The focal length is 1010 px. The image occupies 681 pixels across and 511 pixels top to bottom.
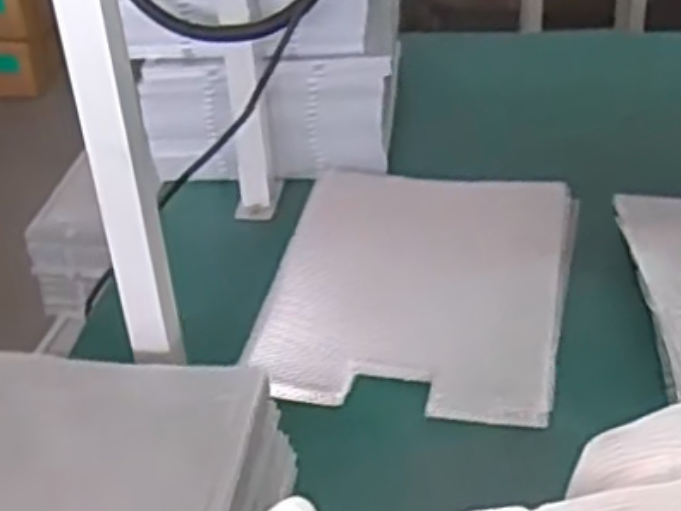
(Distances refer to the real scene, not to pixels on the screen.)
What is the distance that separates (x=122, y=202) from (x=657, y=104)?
3.093 ft

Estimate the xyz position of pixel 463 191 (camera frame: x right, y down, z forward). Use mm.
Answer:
(126, -65, 1037)

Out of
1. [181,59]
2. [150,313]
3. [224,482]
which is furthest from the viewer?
[181,59]

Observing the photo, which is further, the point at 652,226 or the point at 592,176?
the point at 592,176

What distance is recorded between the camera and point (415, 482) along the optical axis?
739 millimetres

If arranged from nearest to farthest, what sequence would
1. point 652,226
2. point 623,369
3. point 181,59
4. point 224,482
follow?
1. point 224,482
2. point 623,369
3. point 652,226
4. point 181,59

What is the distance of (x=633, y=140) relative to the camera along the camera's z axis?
1429 mm

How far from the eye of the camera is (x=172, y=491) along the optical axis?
25.01 inches

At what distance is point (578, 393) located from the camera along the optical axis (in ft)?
2.620

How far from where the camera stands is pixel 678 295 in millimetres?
842

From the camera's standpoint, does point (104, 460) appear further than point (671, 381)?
No

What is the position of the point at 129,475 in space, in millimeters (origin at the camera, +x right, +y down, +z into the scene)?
(-136, 142, 647)

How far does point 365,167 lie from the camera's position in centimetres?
106.9

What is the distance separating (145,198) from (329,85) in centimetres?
40.2

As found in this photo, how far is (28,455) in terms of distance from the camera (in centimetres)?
66.1

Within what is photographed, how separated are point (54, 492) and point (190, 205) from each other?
1.499 ft

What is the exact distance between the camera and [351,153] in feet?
3.500

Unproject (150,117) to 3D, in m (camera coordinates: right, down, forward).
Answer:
(-0.199, -0.144, 1.049)

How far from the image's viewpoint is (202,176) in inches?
41.35

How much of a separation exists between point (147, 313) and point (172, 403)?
7.9 cm

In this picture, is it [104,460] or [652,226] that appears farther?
[652,226]

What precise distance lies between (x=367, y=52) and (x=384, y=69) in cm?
2.4

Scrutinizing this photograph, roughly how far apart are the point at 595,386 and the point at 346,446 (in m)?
0.205
